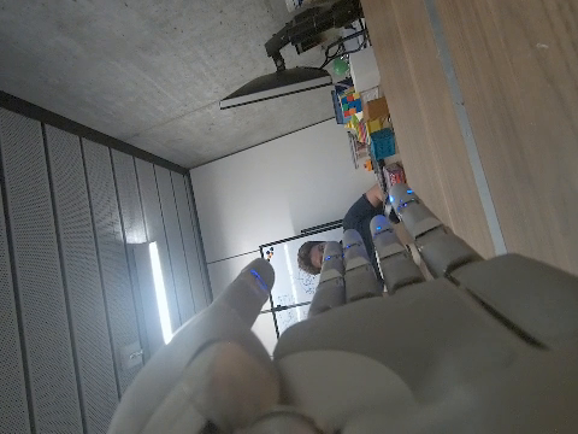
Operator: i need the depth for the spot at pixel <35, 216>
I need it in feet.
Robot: 4.2 ft.
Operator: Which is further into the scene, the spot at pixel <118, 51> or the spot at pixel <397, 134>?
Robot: The spot at pixel <118, 51>.
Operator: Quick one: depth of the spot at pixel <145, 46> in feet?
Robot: 4.1 ft.
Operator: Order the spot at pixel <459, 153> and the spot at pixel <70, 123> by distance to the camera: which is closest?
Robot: The spot at pixel <459, 153>.
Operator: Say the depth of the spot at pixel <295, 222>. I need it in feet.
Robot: 7.6 ft.
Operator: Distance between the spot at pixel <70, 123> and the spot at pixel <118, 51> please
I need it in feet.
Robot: 2.1 ft.
